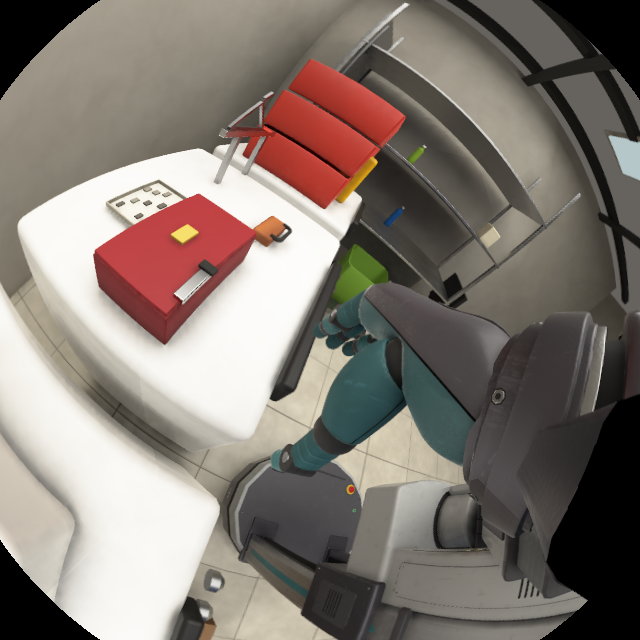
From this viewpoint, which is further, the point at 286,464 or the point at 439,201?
the point at 439,201

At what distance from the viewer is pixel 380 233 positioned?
1687 millimetres

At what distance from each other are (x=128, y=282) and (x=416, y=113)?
247.6cm

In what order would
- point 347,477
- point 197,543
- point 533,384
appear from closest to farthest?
1. point 533,384
2. point 197,543
3. point 347,477

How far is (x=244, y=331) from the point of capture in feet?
1.102

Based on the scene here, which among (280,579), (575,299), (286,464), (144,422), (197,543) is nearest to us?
(286,464)

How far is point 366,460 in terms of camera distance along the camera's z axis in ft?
4.239

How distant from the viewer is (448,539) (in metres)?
0.273

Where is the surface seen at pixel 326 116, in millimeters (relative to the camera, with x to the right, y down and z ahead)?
(20, -641, 541)

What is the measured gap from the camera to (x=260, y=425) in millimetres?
1072

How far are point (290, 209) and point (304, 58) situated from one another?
7.475 feet

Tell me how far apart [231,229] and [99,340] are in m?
0.255

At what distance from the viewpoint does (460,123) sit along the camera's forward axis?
104.8 cm

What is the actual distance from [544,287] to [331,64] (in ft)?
11.557

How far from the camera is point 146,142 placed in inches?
34.29

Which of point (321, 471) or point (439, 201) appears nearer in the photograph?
point (321, 471)

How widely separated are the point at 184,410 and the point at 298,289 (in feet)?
0.988

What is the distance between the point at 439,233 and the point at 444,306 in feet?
8.427

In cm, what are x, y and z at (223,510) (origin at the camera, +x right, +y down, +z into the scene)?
(-40.0, 79.0, 68.6)

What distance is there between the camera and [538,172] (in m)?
1.287

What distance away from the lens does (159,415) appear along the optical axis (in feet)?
1.237

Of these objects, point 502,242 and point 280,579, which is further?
point 502,242

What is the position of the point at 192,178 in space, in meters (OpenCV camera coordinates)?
(-0.319, -0.354, 0.450)
